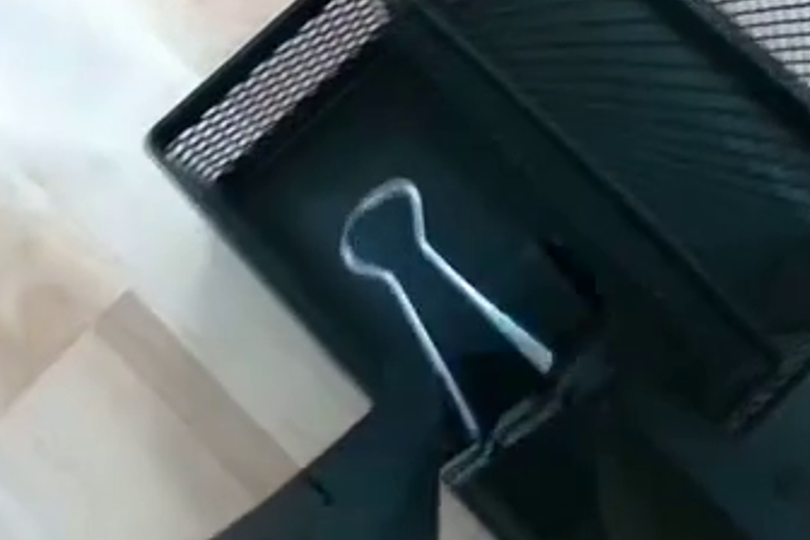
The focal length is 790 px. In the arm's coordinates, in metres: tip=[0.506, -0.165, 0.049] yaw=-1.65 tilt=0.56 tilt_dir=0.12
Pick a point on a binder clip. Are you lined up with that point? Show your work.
Binder clip: at (449, 343)
Going straight down, the gripper lands at: (541, 422)
Error right in the image: about -0.018 m
Error up in the image: about 0.016 m
Image right, in the arm's axes = (cos(yaw), sin(yaw)) = (cos(-1.65), sin(-1.65)) = (-0.079, -0.997)
Image up, in the arm's axes = (-sin(yaw), cos(yaw)) = (0.997, -0.079)
Move = error right * image right + error up * image up = -0.018 * (-0.079, -0.997) + 0.016 * (0.997, -0.079) = (0.017, 0.017) m
Target = tip + move = (0.506, -0.165) + (0.017, 0.017) = (0.523, -0.148) m
Distance to move = sqrt(0.017^2 + 0.017^2) = 0.024 m
Lined up (within 0.02 m)? 0.024 >= 0.02, so no
